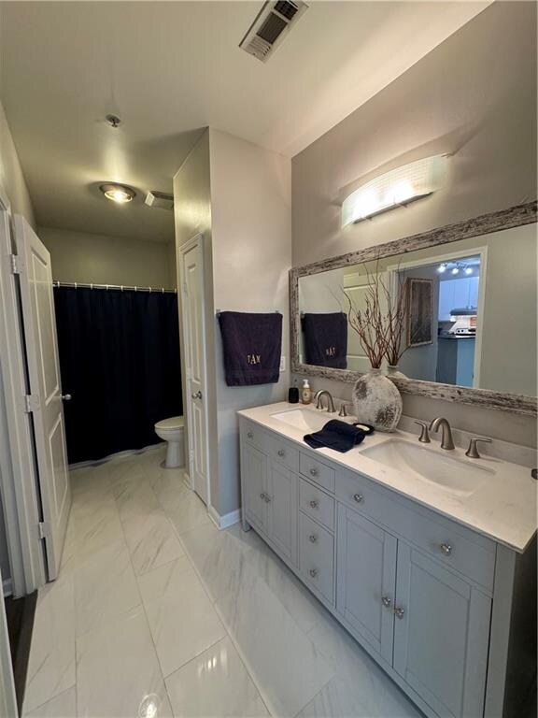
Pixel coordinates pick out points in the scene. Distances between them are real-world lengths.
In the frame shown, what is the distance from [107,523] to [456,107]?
3.09m

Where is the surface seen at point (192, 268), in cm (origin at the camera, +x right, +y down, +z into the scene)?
(-55, -66, 221)

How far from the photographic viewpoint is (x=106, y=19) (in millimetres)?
1179

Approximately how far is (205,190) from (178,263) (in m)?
0.67

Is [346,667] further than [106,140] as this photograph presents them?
No

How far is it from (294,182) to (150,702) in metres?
2.80

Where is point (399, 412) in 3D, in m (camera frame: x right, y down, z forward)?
(0.64, 0.26, 1.49)

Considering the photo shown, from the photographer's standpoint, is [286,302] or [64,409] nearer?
[286,302]

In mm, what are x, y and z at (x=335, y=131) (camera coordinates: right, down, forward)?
(403, -1371, 1831)

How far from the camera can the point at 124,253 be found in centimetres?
377

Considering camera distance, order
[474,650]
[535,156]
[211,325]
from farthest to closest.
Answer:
[211,325] > [535,156] > [474,650]

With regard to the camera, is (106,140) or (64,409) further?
(64,409)

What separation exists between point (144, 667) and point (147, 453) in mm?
2266

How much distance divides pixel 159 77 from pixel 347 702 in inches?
109

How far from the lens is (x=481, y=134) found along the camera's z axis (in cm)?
122

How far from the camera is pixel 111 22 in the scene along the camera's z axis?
1193 millimetres

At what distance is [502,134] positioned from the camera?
3.81 feet

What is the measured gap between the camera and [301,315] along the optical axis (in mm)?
2170

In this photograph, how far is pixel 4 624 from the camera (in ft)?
3.00

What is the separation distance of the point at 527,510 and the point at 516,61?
61.7 inches

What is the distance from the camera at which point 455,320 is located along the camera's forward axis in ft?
4.43

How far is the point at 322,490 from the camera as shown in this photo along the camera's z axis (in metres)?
1.38

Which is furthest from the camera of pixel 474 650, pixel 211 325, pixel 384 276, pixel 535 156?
pixel 211 325
